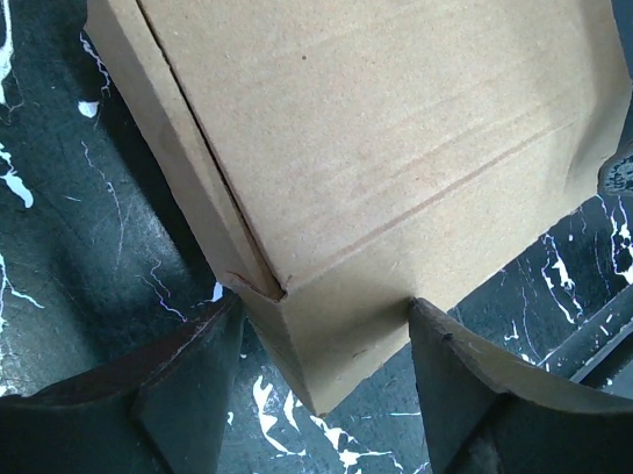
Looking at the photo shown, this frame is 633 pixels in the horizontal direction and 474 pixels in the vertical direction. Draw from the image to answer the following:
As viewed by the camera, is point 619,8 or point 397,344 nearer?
point 397,344

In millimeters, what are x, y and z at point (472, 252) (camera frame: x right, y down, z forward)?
(55, 6, 157)

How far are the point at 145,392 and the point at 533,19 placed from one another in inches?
6.57

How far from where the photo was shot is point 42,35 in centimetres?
14.3

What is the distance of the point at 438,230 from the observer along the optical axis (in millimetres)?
144

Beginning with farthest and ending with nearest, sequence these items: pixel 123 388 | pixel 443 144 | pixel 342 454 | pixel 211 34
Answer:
pixel 342 454
pixel 443 144
pixel 211 34
pixel 123 388

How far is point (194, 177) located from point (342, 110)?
0.043 metres

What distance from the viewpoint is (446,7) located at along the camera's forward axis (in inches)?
5.51

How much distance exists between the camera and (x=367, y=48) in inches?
5.03

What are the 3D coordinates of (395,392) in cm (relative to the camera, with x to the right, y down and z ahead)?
(3.6, 7.1, 20.3)

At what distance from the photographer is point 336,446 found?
0.190 meters

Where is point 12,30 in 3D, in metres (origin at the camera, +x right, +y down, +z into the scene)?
(-0.092, -0.062, 0.140)

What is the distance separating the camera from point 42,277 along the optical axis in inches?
5.64

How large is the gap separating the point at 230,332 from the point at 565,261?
0.679 feet

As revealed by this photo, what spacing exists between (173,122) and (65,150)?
58 millimetres

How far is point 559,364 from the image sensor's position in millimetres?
270

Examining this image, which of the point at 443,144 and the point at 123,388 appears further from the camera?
the point at 443,144

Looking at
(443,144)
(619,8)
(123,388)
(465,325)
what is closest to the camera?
(123,388)

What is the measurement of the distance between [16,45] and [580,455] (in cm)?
17.2

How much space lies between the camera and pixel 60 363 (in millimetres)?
145

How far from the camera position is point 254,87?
0.113m

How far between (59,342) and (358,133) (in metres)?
0.114
